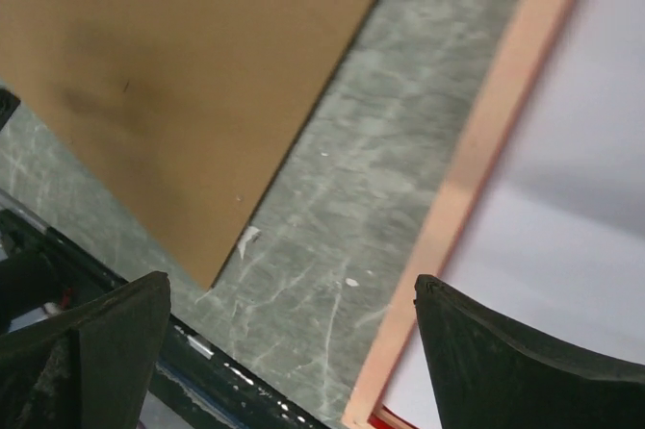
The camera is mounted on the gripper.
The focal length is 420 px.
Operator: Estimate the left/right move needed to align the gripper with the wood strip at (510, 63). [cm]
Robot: About 8.5 cm to the right, I think.
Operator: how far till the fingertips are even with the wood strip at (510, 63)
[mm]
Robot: The wood strip at (510, 63) is 72 mm ahead.
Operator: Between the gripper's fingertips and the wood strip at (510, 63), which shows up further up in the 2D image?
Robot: The wood strip at (510, 63) is further up in the 2D image.
